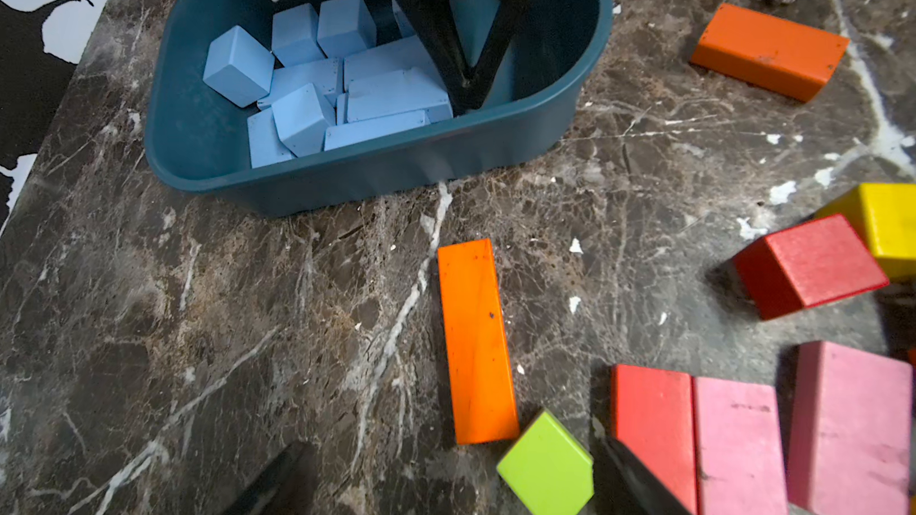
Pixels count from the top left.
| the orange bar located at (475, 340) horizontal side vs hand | right |
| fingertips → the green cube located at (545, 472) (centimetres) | 7 |
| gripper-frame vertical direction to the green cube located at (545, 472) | down |
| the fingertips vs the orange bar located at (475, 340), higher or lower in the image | lower |
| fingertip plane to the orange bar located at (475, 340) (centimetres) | 8 |
